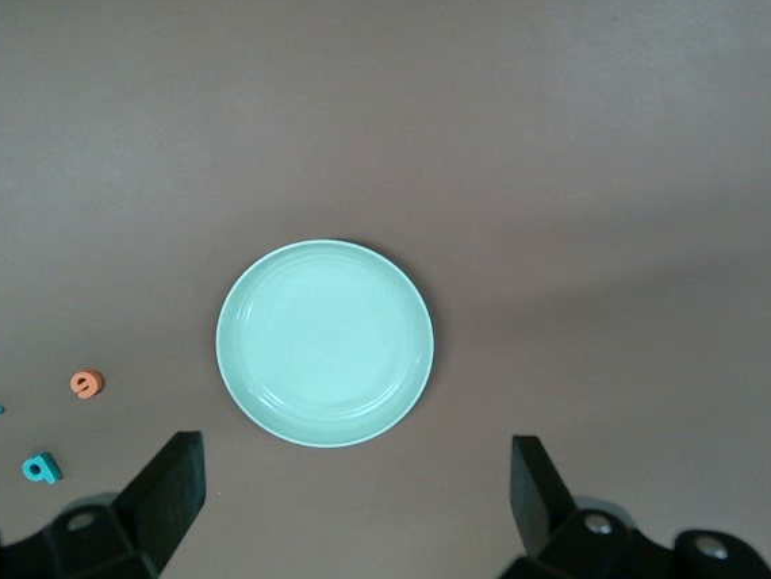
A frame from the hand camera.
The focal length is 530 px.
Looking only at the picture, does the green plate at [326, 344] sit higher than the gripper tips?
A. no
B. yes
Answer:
B
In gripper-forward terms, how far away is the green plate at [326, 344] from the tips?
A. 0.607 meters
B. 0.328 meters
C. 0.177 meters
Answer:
B
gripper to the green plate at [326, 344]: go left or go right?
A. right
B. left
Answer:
B
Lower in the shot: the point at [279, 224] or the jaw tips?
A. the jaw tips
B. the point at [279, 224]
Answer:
A
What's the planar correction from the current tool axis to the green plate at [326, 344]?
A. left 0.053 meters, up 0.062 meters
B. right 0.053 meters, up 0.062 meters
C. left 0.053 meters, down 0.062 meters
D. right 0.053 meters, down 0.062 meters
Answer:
C
